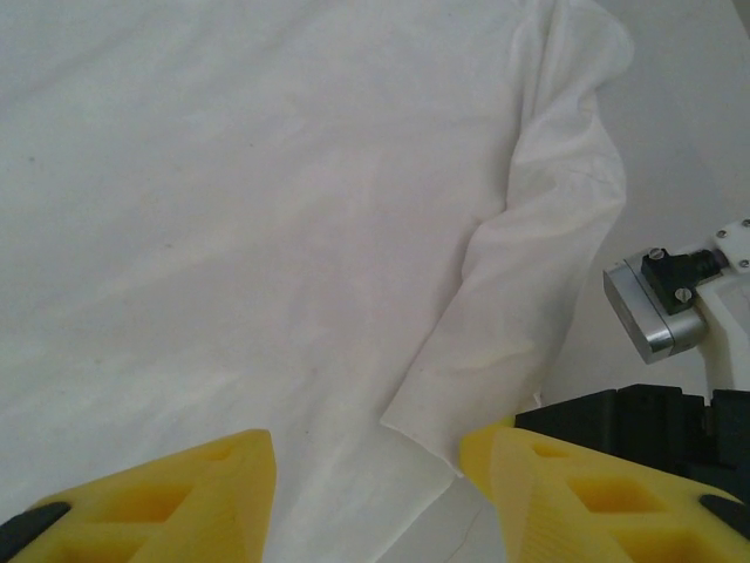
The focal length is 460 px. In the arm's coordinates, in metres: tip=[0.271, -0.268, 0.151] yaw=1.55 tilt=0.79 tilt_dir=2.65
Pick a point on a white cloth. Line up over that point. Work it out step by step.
White cloth: pixel (249, 190)
Where the gripper would land: (264, 421)
Gap right in the picture ≈ -0.012 m
Gap up in the picture ≈ 0.109 m
Picture right, in the arm's axes = (cos(yaw), sin(yaw)) = (cos(1.55), sin(1.55)) = (0.021, 1.000)
Picture up, in the arm's axes = (-sin(yaw), cos(yaw)) = (-1.000, 0.021)
Move = gap right × picture right + gap up × picture up = -0.012 × (0.021, 1.000) + 0.109 × (-1.000, 0.021) = (-0.109, -0.010) m
New position = tip + move = (0.271, -0.268) + (-0.109, -0.010) = (0.162, -0.278) m
Distance to move = √((-0.109)² + (-0.010)²) = 0.109 m
Already lined up (within 0.02 m)? 0.109 ≥ 0.02, so no
